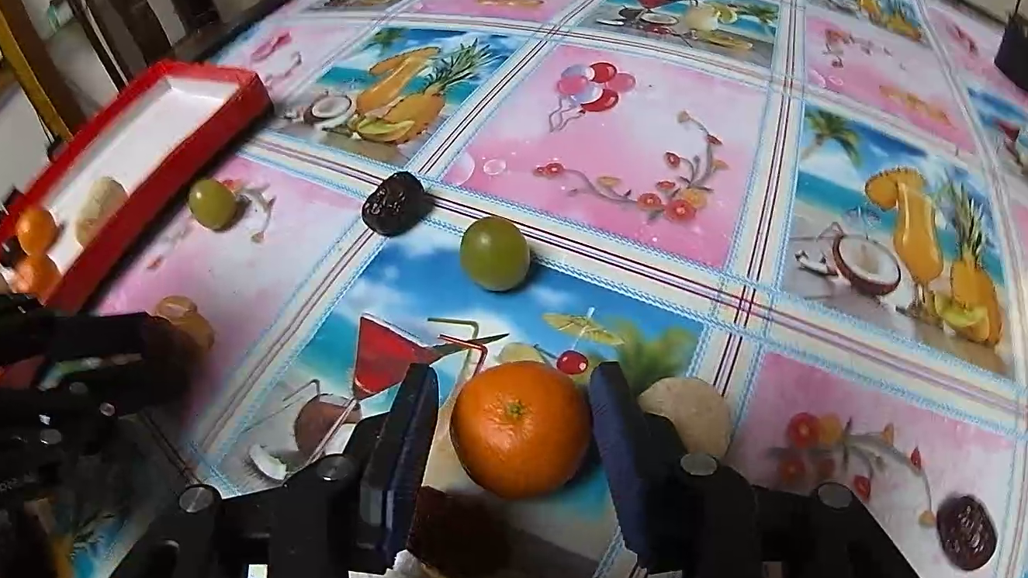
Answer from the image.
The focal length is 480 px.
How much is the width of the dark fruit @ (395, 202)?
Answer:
2.8 cm
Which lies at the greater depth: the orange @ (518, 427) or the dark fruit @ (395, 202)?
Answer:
The dark fruit
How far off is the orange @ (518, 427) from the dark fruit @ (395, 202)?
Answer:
11.0 cm
